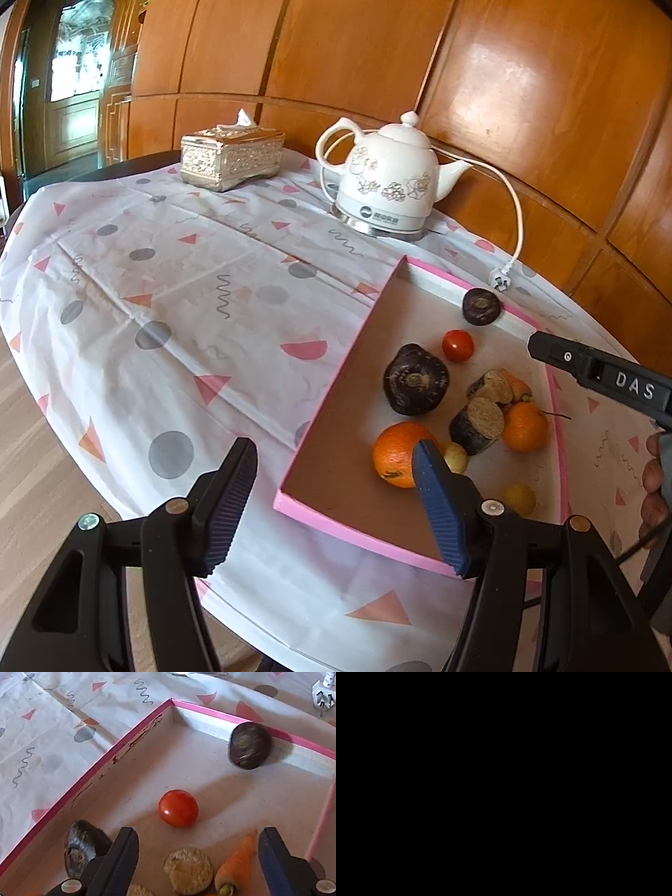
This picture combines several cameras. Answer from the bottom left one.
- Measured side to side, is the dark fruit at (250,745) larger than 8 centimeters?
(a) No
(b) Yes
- a
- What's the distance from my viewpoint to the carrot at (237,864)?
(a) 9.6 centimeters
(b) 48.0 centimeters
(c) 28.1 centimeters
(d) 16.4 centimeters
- d
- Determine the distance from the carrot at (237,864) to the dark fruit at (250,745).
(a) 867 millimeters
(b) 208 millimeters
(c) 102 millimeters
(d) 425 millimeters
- c
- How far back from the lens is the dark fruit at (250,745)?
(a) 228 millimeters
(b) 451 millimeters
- a
